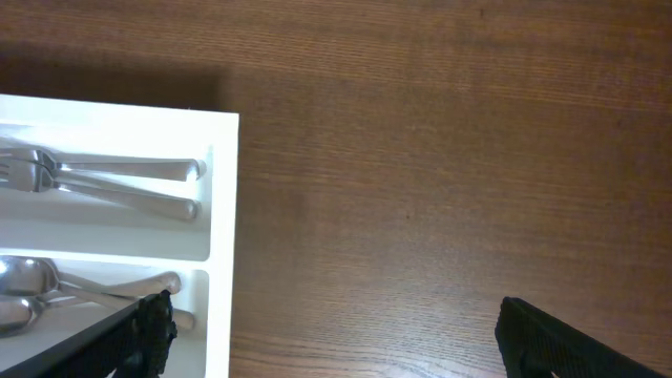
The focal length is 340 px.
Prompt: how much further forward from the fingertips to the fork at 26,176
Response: 20.3 centimeters

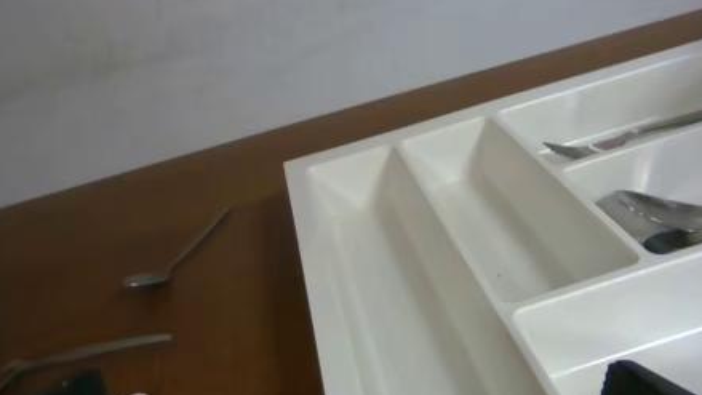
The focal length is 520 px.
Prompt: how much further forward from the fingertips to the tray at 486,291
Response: 14.8 centimeters

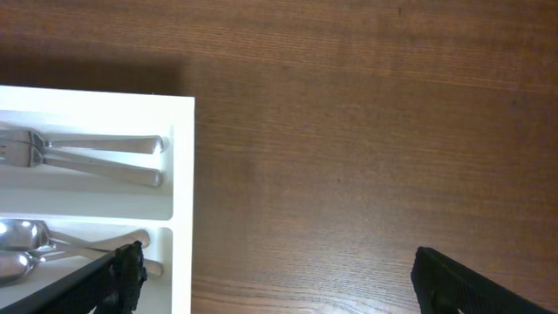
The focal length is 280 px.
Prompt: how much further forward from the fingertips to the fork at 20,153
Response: 20.1 centimeters

